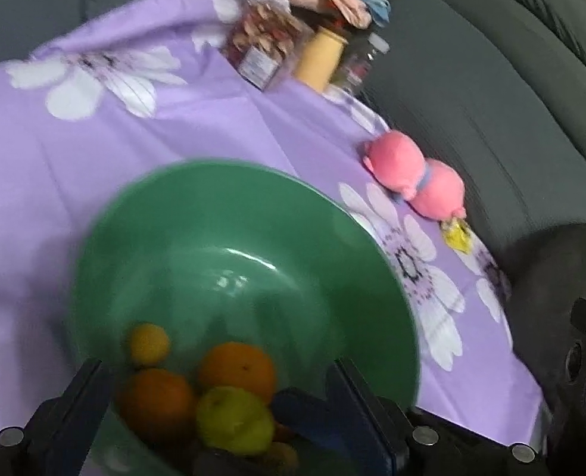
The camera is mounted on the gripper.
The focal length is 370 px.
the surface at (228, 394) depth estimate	16.1 cm.
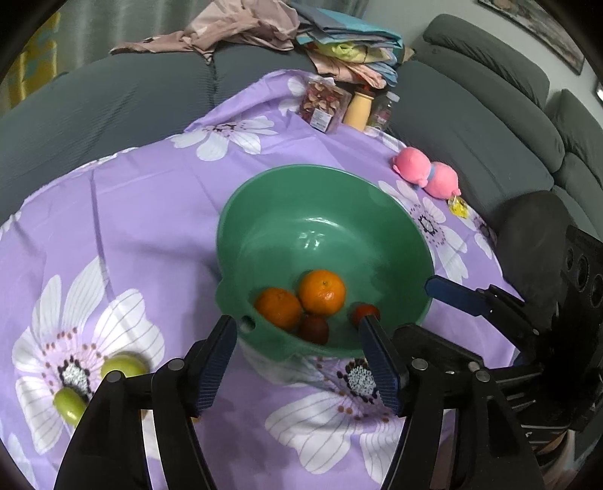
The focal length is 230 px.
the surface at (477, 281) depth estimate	35.9 cm.
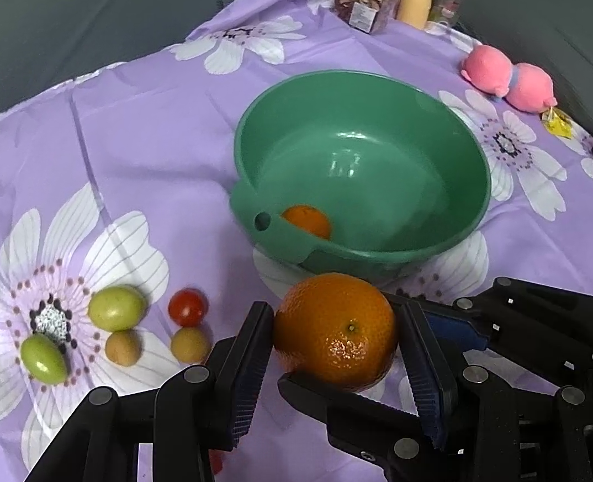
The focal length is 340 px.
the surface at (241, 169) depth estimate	22.5 cm.
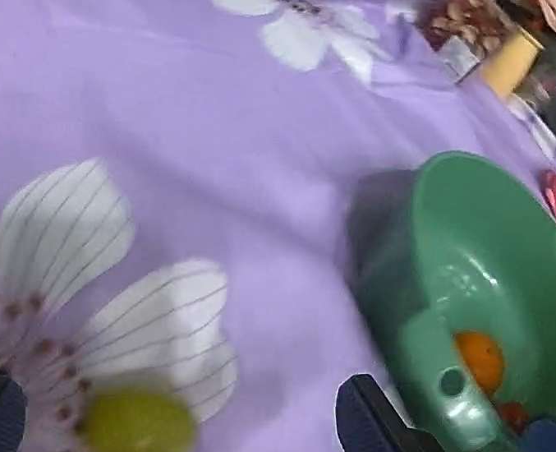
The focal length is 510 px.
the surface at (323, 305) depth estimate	25.2 cm.
